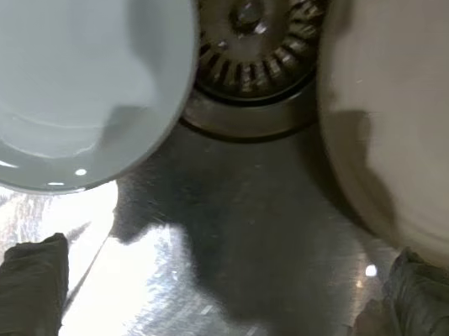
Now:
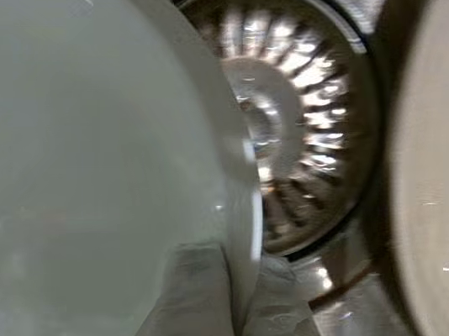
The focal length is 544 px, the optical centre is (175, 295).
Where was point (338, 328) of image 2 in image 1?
[290, 165]
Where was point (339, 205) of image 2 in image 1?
[298, 75]
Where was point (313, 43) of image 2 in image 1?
out of view
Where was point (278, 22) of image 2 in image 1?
out of view
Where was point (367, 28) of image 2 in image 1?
out of view
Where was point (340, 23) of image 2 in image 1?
out of view
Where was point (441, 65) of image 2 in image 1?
out of view
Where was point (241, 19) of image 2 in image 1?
out of view
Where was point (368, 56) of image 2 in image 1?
out of view
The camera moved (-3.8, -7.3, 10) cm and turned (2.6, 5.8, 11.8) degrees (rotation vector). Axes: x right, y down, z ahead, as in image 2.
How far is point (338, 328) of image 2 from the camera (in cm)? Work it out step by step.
Same point in image 1: (290, 165)
Lens distortion: small
Corrected for the turn = (290, 165) rotated by (-2.6, -5.8, -11.8) degrees = (207, 178)
Disparity in y = 178 − 328 = -150 px
Pixels from centre = 178 − 295 = -117 px
Depth = (focal length × move down − pixels from centre × move ahead) ÷ disparity = (544 × (-7.3) − (-117) × 10) ÷ (-150) = (-3971.2 − (-1170)) ÷ (-150) = -2801.2 ÷ (-150) = 18.7 cm
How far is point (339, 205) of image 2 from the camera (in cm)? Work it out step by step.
Same point in image 1: (298, 75)
Lens distortion: small
Corrected for the turn = (298, 75) rotated by (-2.6, -5.8, -11.8) degrees = (197, 92)
Disparity in x = 197 − 339 = -142 px
Pixels from centre = 197 − 175 = 22 px
Depth = (focal length × move right − pixels from centre × move ahead) ÷ disparity = (544 × (-3.8) − 22 × 10) ÷ (-142) = (-2067.2 − 220) ÷ (-142) = -2287.2 ÷ (-142) = 16.1 cm
